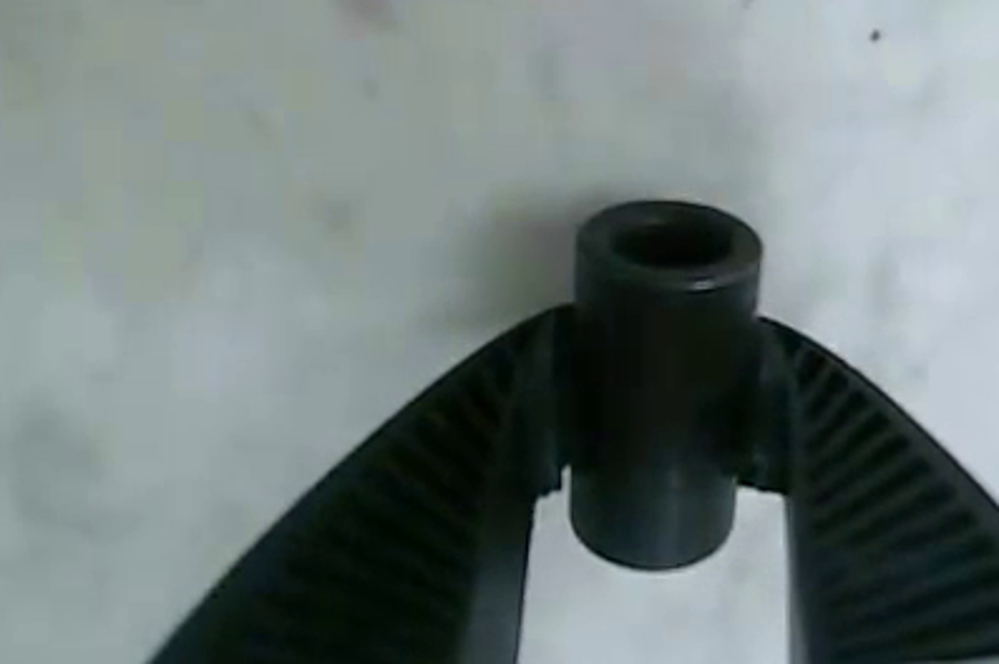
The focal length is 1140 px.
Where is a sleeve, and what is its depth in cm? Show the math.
Location: (665, 448)
Opposite edges: (669, 202), (669, 569)
Size in the image = 569 - 202 = 367 px
Actual size ≈ 3.9 cm
Depth = focal length · actual size / size in the image = 1140 · 3.9 / 367 = 12.1 cm
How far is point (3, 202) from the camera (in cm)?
12.1
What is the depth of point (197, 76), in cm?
11.7
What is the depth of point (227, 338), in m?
0.127
